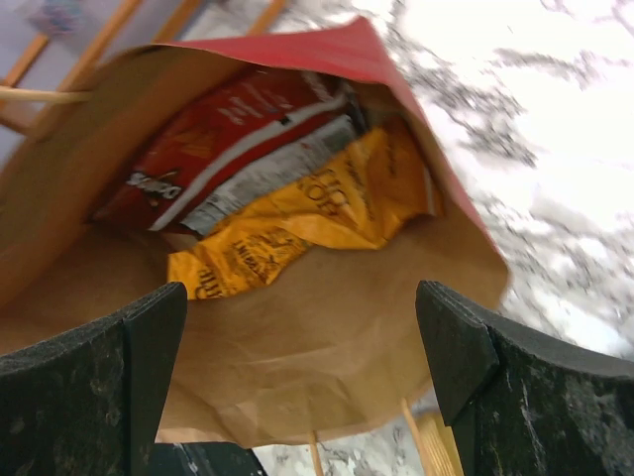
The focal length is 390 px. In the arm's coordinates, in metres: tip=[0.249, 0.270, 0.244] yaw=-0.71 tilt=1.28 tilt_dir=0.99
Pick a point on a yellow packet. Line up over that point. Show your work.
Yellow packet: at (297, 223)
Going straight down, the gripper lands at: (412, 344)
Gap right in the image ≈ -0.077 m
Gap up in the image ≈ 0.102 m
Image right, in the arm's axes = (cos(yaw), sin(yaw)) = (cos(-0.71), sin(-0.71)) = (0.758, -0.652)
Image up, in the arm's axes = (-sin(yaw), cos(yaw)) = (0.652, 0.758)
Move = gap right × image right + gap up × image up = -0.077 × (0.758, -0.652) + 0.102 × (0.652, 0.758) = (0.008, 0.128) m
Target = tip + move = (0.249, 0.270) + (0.008, 0.128) = (0.257, 0.398) m
Distance to move = √(0.008² + 0.128²) = 0.128 m
Lined up to begin with (within 0.02 m)? 0.128 ≥ 0.02, so no
